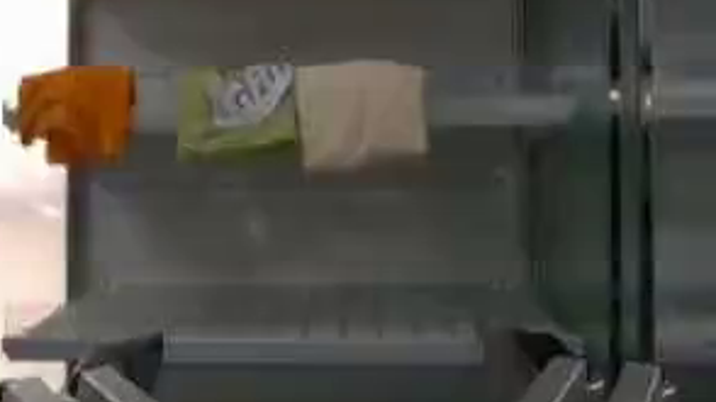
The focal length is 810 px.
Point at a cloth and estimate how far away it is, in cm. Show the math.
Position in the image: (361, 96)
Opposite edges: (300, 119), (422, 110)
Apparent size = √((422 - 300)² + (119 - 110)²) = 122 px
Real size ≈ 18.4 cm
Depth = focal length × real size / apparent size = 810 × 18.4 / 122 = 122.2 cm
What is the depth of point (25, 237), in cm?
187.1
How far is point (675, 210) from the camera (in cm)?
152.4
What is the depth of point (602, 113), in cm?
113.0
